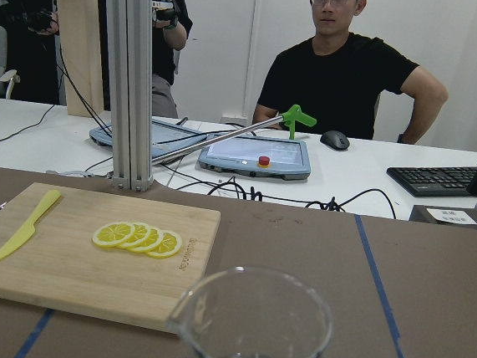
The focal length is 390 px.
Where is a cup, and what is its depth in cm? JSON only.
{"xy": [246, 318], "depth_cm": 18.2}
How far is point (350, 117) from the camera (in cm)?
150.6
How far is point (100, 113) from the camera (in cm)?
138.2
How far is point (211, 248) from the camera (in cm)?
54.7
